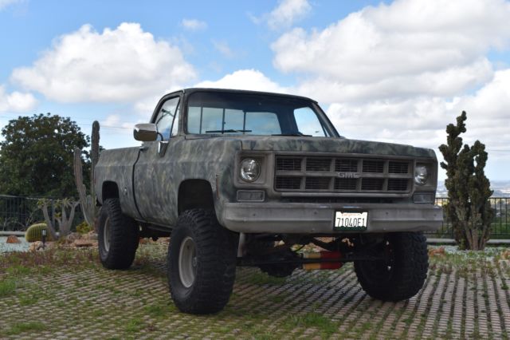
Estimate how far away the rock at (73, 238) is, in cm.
1576.6
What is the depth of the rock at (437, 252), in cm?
1214.8
